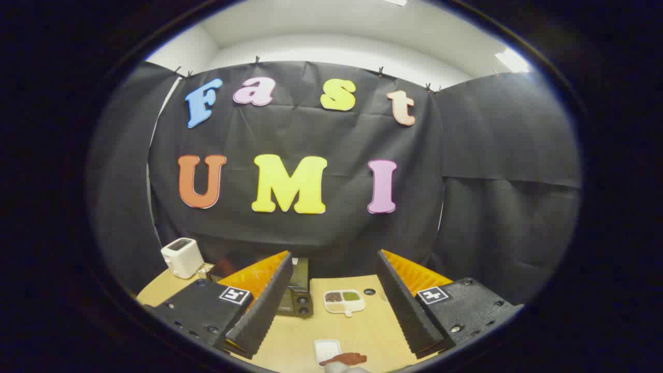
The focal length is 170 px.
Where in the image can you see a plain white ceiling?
(339, 18)

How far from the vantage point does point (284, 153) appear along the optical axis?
775mm

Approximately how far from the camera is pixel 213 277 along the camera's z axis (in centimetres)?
33.5

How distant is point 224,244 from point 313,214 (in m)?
0.528

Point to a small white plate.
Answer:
(327, 349)

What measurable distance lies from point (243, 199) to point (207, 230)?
30.6 centimetres

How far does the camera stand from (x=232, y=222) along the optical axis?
70.6 centimetres

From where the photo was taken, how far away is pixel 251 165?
0.739 meters

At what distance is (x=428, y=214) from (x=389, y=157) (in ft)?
1.515

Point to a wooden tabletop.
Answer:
[362, 326]

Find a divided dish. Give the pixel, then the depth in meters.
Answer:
(344, 301), 0.519 meters

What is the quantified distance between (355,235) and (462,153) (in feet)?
2.732

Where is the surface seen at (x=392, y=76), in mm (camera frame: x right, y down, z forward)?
(380, -873, 824)

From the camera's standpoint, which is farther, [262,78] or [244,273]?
[262,78]

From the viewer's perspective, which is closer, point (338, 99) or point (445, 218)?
point (338, 99)

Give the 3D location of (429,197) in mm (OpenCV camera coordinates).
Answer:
(555, 61, 888)

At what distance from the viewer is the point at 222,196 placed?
27.51 inches

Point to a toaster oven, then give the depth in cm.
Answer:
[296,295], 37.1 cm

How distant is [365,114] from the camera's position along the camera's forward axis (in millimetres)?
825

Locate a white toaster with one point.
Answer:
[182, 257]

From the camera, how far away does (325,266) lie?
2.583ft

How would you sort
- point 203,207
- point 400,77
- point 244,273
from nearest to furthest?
point 244,273
point 203,207
point 400,77

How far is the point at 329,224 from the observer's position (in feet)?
2.627
